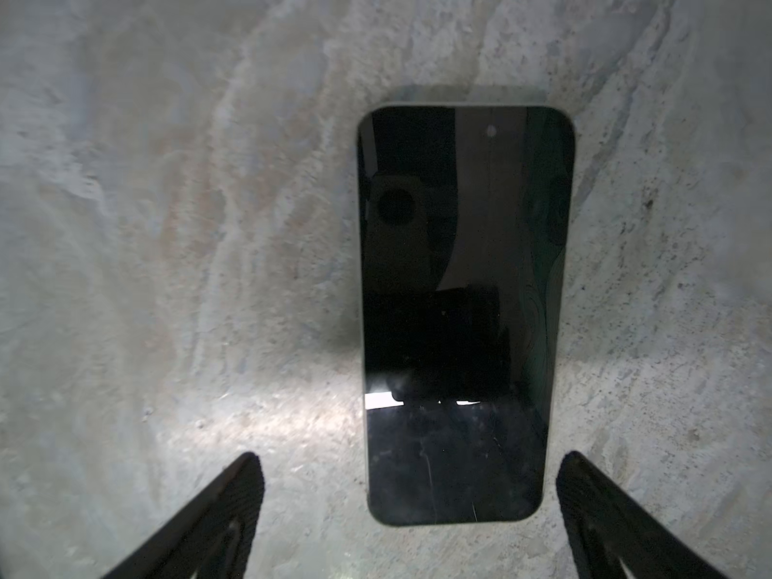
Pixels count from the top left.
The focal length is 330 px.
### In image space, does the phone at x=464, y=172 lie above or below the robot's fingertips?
above

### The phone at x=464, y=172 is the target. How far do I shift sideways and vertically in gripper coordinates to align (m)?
right by 0.019, up by 0.071

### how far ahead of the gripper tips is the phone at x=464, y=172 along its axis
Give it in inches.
1.8

